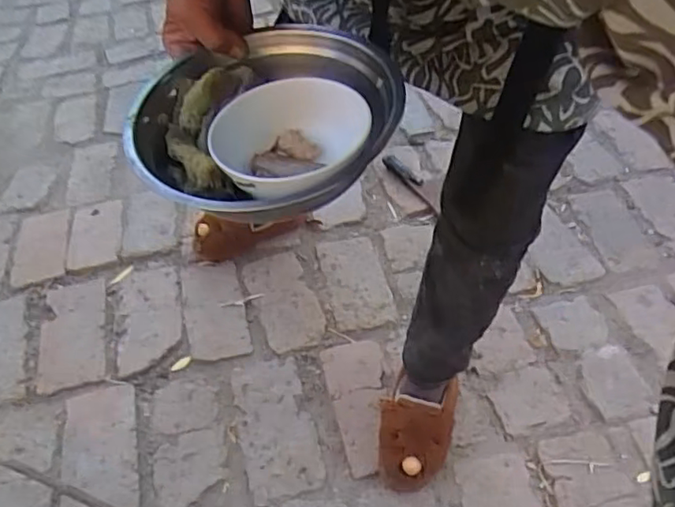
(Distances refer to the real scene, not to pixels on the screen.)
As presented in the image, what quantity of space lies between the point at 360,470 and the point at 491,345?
31.7 cm

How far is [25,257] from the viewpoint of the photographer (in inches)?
47.91

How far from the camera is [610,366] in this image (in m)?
0.984

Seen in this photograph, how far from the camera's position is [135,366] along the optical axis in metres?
1.017

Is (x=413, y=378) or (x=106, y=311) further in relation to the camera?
(x=106, y=311)

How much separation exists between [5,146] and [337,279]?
0.986 m

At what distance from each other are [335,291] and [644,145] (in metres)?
0.803

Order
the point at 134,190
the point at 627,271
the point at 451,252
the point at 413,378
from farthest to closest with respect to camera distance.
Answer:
the point at 134,190
the point at 627,271
the point at 413,378
the point at 451,252

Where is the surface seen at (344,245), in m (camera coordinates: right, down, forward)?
(0.014, -0.017, 1.209)

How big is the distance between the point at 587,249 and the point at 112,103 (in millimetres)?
1275

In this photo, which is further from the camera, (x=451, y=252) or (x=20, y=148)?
(x=20, y=148)

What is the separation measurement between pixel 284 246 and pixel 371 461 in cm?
48.2

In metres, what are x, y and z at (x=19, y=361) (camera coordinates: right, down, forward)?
(-0.561, 0.190, 1.043)

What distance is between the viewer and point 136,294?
3.701 feet

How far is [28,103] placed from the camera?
1647mm

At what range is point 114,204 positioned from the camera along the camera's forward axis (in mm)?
1321

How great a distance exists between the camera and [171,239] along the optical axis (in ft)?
3.988

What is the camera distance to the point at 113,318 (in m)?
1.089

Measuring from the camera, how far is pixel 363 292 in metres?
1.111

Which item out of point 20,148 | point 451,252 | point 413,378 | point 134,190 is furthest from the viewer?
point 20,148

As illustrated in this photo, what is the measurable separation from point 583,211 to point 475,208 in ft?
2.522

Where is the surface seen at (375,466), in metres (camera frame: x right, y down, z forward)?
(0.057, 0.318, 0.885)
